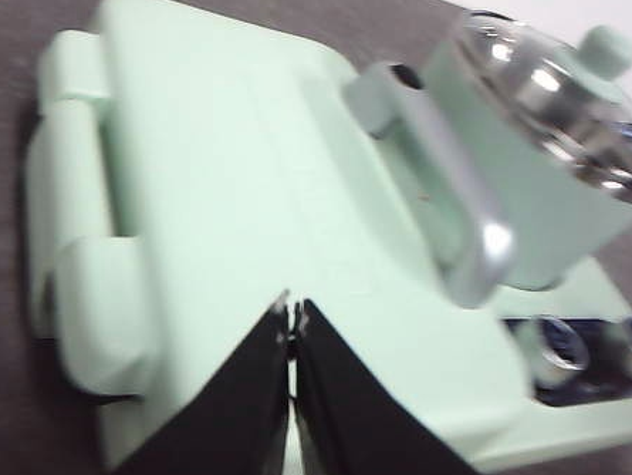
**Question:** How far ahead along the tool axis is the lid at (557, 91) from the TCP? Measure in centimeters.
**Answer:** 23.6 cm.

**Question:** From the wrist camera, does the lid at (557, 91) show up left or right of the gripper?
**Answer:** Right.

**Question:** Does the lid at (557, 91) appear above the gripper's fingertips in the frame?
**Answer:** Yes.

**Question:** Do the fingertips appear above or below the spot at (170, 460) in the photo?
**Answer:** Above.

